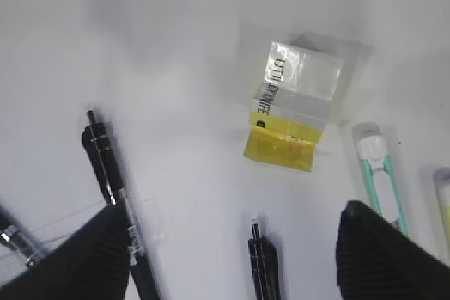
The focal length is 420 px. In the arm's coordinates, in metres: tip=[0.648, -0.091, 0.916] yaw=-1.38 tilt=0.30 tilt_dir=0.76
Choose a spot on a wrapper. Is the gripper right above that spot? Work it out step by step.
Wrapper: pixel (291, 112)
Spot straight below the gripper: (260, 135)
Offset right in the image ≈ 0.017 m
Offset up in the image ≈ 0.017 m
Image right, in the arm's axes = (cos(yaw), sin(yaw)) = (cos(-1.38), sin(-1.38)) = (0.190, -0.982)
Image up, in the arm's axes = (-sin(yaw), cos(yaw)) = (0.982, 0.190)
Move = offset right × image right + offset up × image up = 0.017 × (0.190, -0.982) + 0.017 × (0.982, 0.190) = (0.020, -0.013) m
New position = tip + move = (0.648, -0.091) + (0.020, -0.013) = (0.668, -0.104) m
Length of the move = √(0.020² + (-0.013)²) = 0.024 m
Lined up (within 0.02 m)? 0.024 ≥ 0.02, so no
